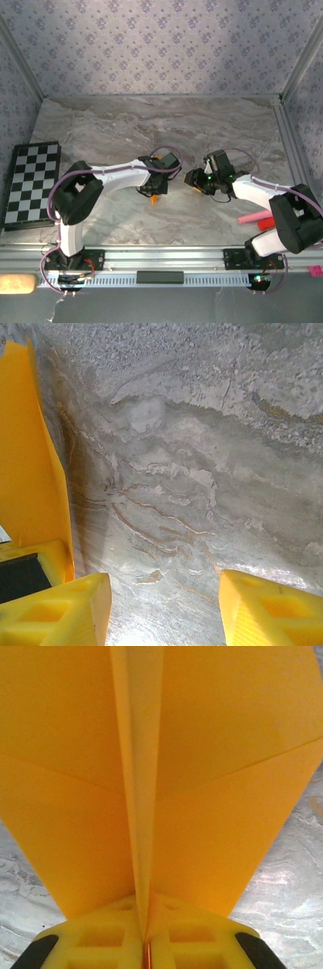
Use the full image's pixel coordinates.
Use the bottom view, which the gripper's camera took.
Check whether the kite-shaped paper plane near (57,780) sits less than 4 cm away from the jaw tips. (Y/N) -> N
